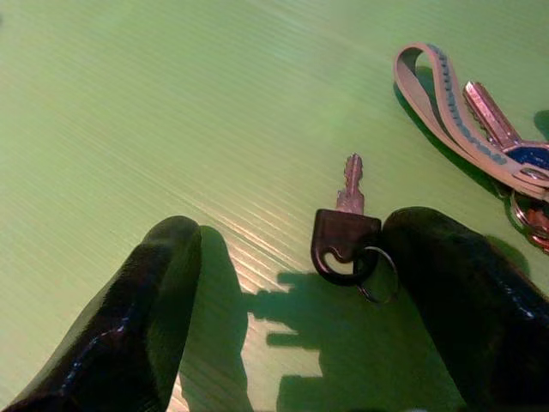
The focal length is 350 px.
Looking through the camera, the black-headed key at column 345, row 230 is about 0.103 m away.
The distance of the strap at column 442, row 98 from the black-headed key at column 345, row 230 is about 0.050 m.
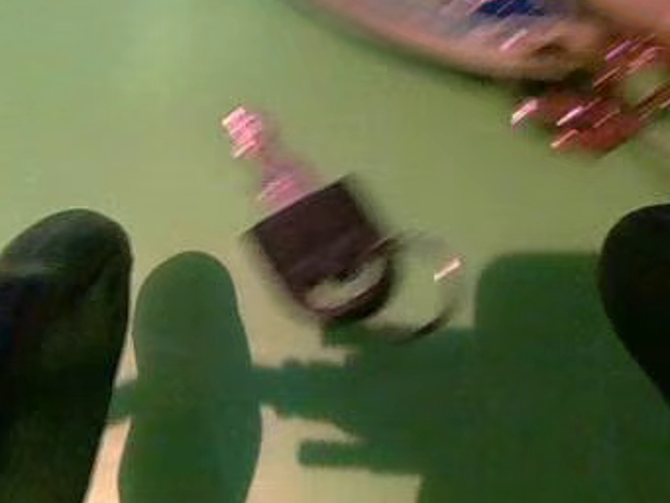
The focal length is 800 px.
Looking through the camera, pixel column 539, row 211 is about 0.125 m away.
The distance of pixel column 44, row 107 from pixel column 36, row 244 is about 0.057 m.
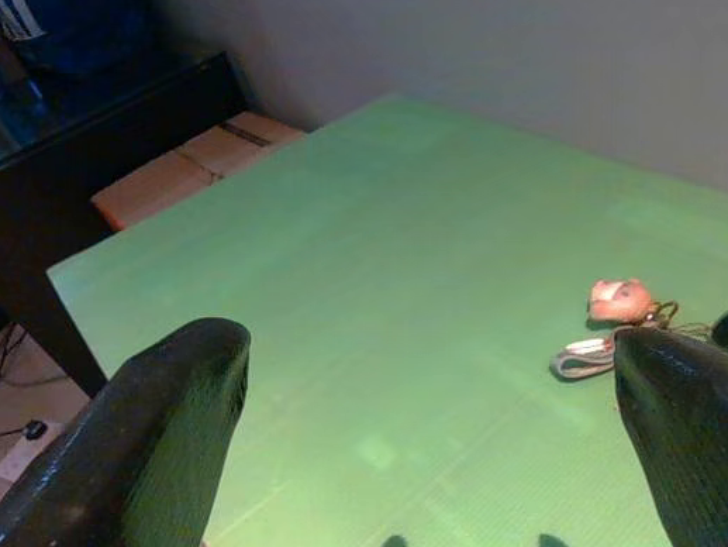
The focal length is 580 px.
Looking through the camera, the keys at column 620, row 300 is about 0.356 m away.
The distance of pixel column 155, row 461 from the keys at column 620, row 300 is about 0.346 m.
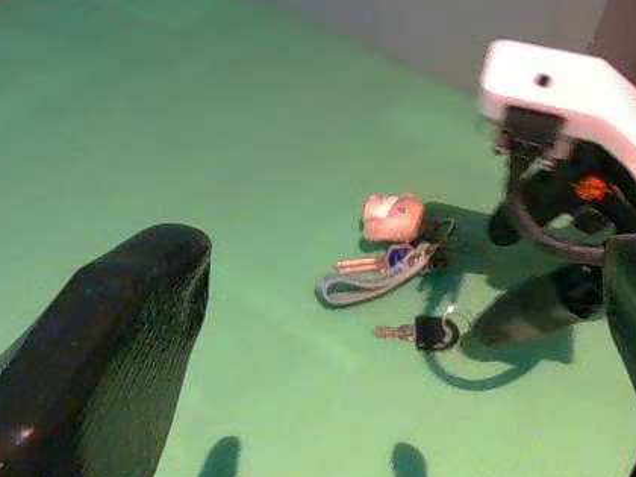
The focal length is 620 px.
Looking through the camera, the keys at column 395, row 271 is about 0.338 m away.
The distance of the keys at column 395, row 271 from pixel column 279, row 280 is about 0.064 m.
